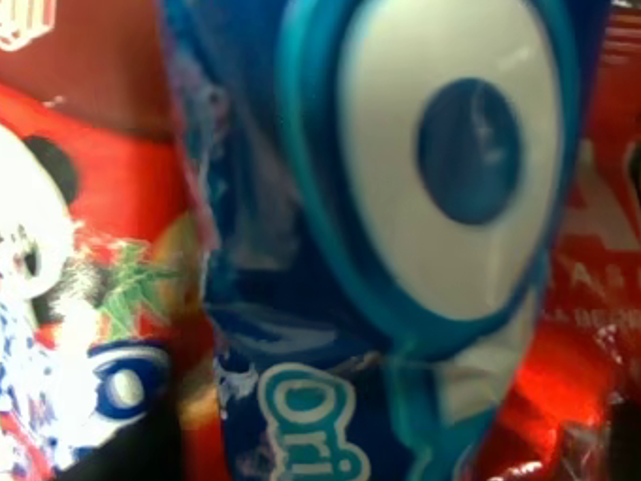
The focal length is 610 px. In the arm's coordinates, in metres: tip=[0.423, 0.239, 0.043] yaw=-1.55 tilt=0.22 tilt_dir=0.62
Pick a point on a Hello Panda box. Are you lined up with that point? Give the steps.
Hello Panda box: pixel (10, 16)
Where the gripper would land: (386, 448)
Error right in the image: about -0.045 m
Error up in the image: about 0.064 m
Image right, in the arm's axes = (cos(yaw), sin(yaw)) = (cos(-1.55), sin(-1.55)) = (0.021, -1.000)
Image up, in the arm's axes = (-sin(yaw), cos(yaw)) = (1.000, 0.021)
Move = error right * image right + error up * image up = -0.045 * (0.021, -1.000) + 0.064 * (1.000, 0.021) = (0.063, 0.046) m
New position = tip + move = (0.423, 0.239) + (0.063, 0.046) = (0.486, 0.285) m
Distance to move = sqrt(0.063^2 + 0.046^2) = 0.078 m
Lined up (within 0.02 m)? 0.078 >= 0.02, so no
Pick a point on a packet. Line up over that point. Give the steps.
Packet: pixel (404, 0)
Where the gripper would land: (386, 448)
Error right in the image: about 0.005 m
Error up in the image: about 0.063 m
Image right, in the arm's axes = (cos(yaw), sin(yaw)) = (cos(-1.55), sin(-1.55)) = (0.021, -1.000)
Image up, in the arm's axes = (-sin(yaw), cos(yaw)) = (1.000, 0.021)
Move = error right * image right + error up * image up = 0.005 * (0.021, -1.000) + 0.063 * (1.000, 0.021) = (0.063, -0.004) m
New position = tip + move = (0.423, 0.239) + (0.063, -0.004) = (0.486, 0.235) m
Distance to move = sqrt(0.063^2 + (-0.004)^2) = 0.063 m
Lined up before the move (within 0.02 m)? 0.063 >= 0.02, so no
